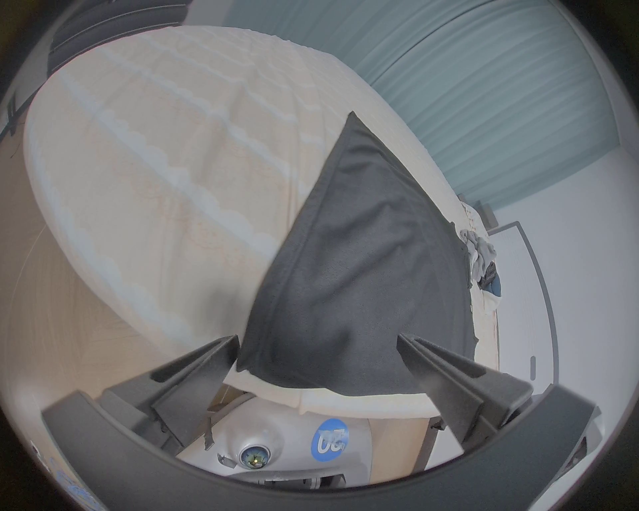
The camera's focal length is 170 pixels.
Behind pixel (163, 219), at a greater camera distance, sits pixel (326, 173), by 10 cm.
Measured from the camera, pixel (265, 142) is 15 cm away.
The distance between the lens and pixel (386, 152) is 33 cm.
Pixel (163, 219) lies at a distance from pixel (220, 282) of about 5 cm.
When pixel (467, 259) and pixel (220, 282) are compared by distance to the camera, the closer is pixel (220, 282).
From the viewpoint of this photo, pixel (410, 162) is 45 cm away.
